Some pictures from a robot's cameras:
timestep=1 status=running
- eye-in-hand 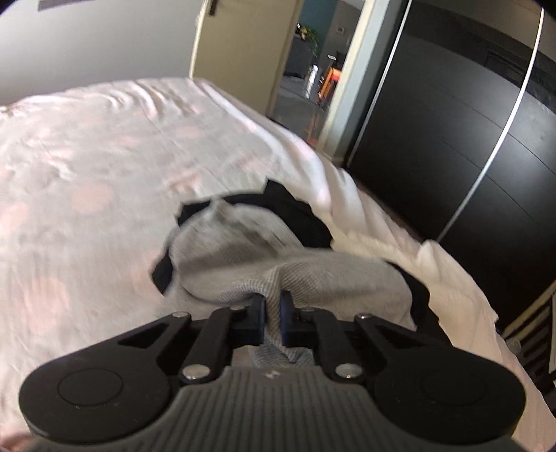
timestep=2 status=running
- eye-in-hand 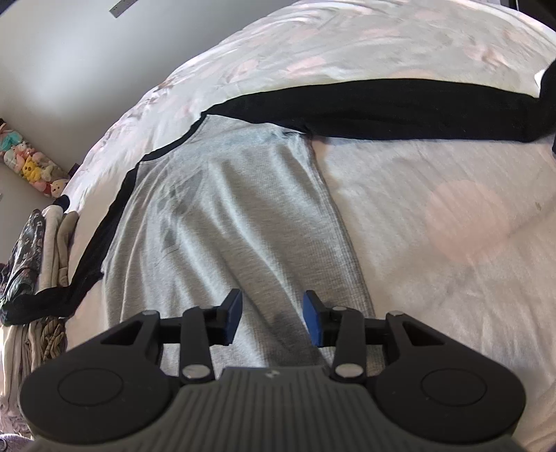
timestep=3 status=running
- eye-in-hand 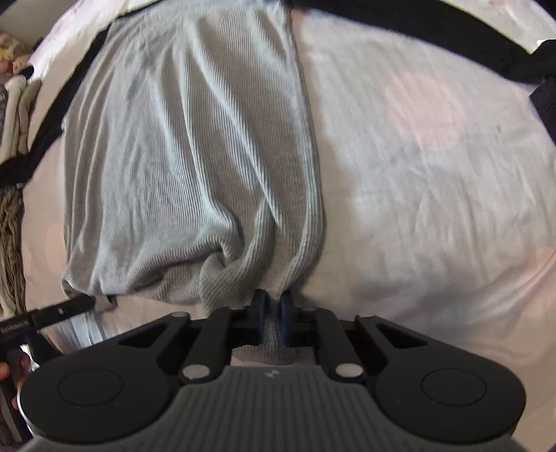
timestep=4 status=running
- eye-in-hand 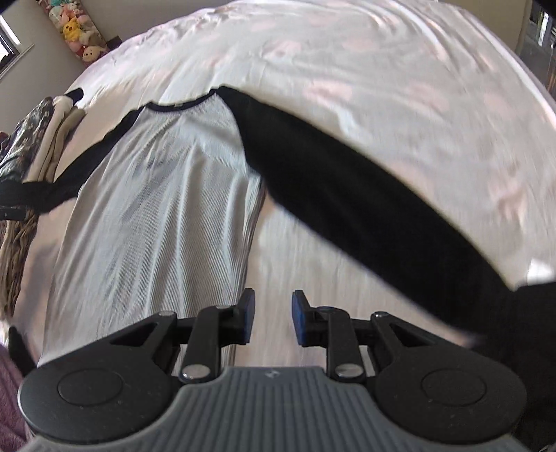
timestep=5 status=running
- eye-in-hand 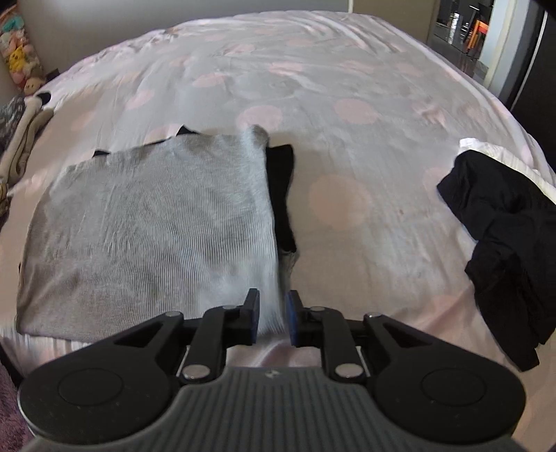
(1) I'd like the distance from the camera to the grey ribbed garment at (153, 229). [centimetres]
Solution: 26 cm
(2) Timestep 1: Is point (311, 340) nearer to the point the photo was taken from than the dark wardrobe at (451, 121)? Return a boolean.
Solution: True
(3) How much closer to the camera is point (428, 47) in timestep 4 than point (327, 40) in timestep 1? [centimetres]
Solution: 387 cm
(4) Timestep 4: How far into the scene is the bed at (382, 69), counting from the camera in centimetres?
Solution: 33 cm
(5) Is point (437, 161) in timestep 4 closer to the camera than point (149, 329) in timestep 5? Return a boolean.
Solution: False
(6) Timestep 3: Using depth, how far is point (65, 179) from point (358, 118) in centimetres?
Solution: 35 cm
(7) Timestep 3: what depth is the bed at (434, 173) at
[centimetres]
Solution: 16 cm
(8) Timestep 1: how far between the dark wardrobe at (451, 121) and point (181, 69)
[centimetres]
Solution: 167 cm
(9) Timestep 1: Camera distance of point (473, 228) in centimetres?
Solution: 99 cm
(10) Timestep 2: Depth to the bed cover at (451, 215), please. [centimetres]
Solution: 16 cm
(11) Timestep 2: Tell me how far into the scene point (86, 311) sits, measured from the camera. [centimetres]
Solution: 34 cm
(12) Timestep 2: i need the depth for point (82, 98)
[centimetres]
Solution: 127 cm
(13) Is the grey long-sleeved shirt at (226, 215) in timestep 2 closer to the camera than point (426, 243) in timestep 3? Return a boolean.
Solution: False
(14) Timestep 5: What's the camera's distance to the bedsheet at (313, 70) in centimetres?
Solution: 43 cm
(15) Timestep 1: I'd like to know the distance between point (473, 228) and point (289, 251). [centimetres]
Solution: 122 cm
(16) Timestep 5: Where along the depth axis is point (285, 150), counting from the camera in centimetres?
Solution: 31 cm
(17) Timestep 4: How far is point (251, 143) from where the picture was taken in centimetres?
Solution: 30 cm
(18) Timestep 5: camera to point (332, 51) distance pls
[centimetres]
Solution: 48 cm
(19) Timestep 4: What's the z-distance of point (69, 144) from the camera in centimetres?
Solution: 48 cm
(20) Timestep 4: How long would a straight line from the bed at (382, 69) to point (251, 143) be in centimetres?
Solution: 26 cm
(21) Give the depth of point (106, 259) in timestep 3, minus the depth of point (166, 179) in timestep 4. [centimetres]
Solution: -11 cm
